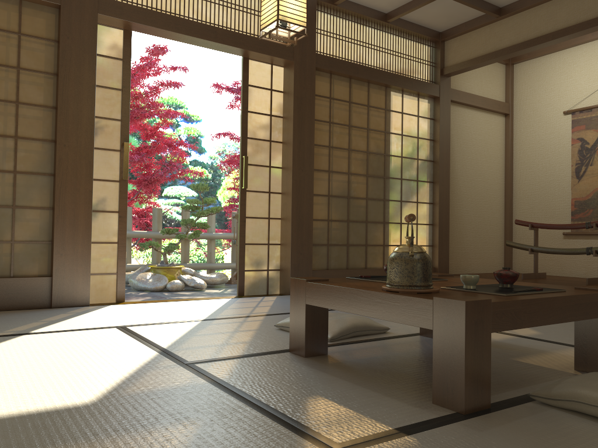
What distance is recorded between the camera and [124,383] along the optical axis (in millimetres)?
1868

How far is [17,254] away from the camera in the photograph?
3.71 metres

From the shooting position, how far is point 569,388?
5.42ft

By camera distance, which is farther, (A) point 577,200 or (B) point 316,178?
(A) point 577,200

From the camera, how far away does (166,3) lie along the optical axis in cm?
433

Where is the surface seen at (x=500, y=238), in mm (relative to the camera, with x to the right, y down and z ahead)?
(2649, 196, 6800)

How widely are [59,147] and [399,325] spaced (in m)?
2.71

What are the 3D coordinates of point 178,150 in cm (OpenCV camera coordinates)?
(-187, -114, 807)

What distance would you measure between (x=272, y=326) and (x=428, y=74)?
4.18m

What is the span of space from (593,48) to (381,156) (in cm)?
286

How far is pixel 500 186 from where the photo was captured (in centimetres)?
681

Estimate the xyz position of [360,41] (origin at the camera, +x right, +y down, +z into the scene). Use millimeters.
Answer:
(657, -1946, 5521)

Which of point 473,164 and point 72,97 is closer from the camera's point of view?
point 72,97

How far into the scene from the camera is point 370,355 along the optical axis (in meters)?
2.39

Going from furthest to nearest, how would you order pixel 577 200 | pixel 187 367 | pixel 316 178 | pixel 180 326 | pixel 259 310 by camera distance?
pixel 577 200
pixel 316 178
pixel 259 310
pixel 180 326
pixel 187 367

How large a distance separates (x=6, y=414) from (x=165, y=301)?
2.79 meters

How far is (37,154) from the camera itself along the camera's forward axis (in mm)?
3784

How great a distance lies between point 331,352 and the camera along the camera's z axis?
2445 millimetres

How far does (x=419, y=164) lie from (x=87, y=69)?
368cm

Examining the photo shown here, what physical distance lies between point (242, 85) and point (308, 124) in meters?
0.72

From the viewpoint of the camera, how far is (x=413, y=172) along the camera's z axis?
5.94 metres

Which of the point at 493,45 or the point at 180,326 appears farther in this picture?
the point at 493,45

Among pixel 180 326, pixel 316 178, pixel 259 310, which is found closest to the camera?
pixel 180 326
